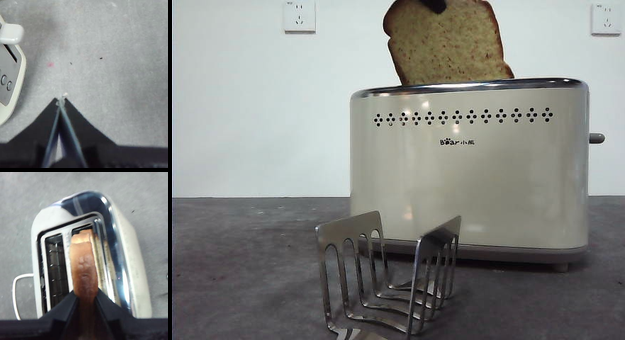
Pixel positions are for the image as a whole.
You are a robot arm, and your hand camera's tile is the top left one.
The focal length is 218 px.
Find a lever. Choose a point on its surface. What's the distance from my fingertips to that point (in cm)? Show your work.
Where the fingertips would meet: at (63, 102), depth ≈ 13.4 cm
Lever: at (11, 34), depth ≈ 26.0 cm
Forward = object depth - fingertip depth = 26.0 - 13.4 = 12.6 cm
Right of the fingertips ≈ -6.3 cm
Down from the fingertips ≈ -5.7 cm
Total distance = √(forward² + right² + down²) = √(12.6² + (-6.3)² + (-5.7)²) = 15.2 cm
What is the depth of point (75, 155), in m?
0.084
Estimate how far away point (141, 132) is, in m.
0.311
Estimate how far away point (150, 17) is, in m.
0.400
